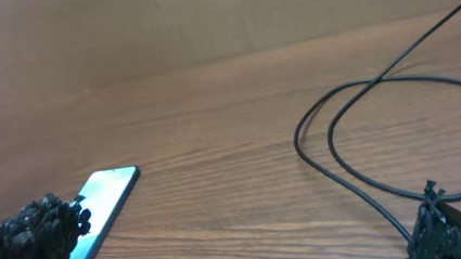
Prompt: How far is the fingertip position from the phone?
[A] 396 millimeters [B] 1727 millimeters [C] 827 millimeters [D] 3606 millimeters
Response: A

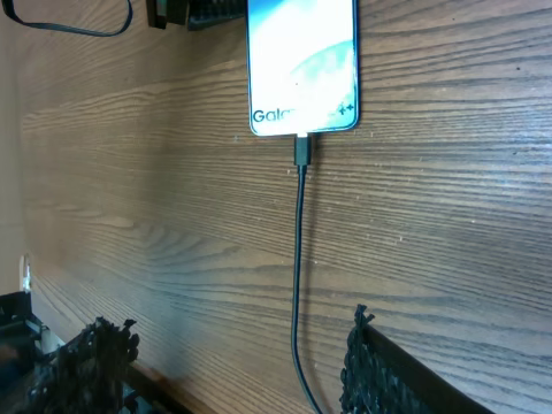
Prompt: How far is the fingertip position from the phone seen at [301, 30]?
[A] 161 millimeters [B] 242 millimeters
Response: B

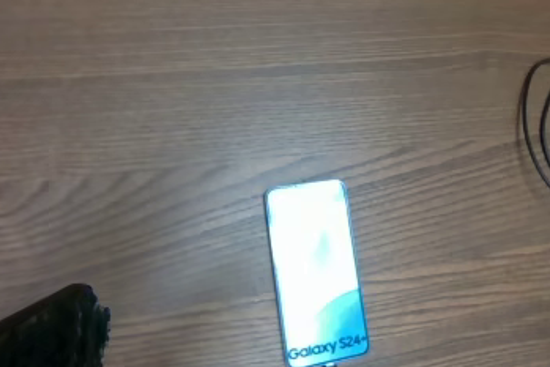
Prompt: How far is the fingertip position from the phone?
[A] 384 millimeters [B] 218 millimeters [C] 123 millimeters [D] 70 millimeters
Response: A

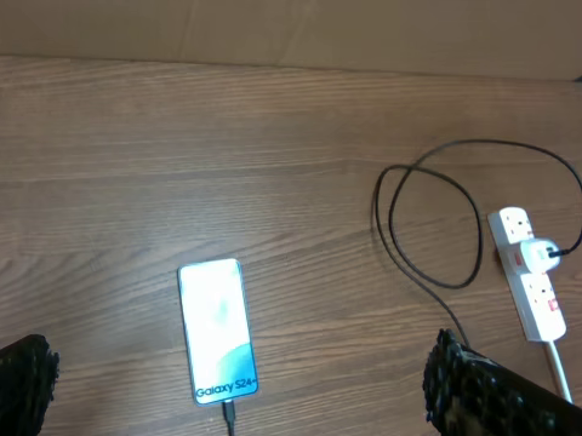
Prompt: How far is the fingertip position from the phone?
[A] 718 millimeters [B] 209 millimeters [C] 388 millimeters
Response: C

